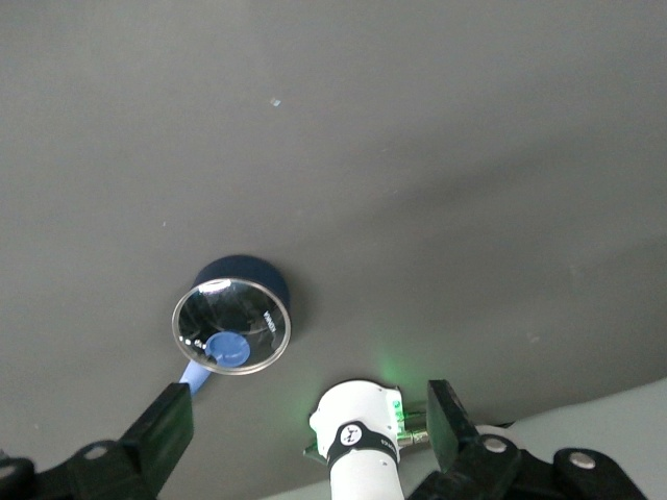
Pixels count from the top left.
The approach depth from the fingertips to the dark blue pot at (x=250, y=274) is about 42.7 centimeters.
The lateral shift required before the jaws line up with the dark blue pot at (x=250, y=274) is 11.6 centimeters to the left.
